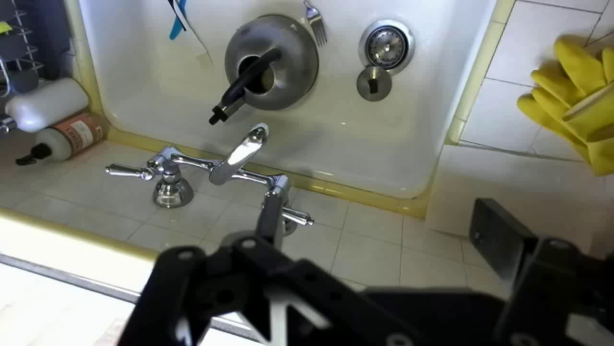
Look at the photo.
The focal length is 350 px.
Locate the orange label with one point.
x=80, y=134
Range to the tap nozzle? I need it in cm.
49.5 centimetres
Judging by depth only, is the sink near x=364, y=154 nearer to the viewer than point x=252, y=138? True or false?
false
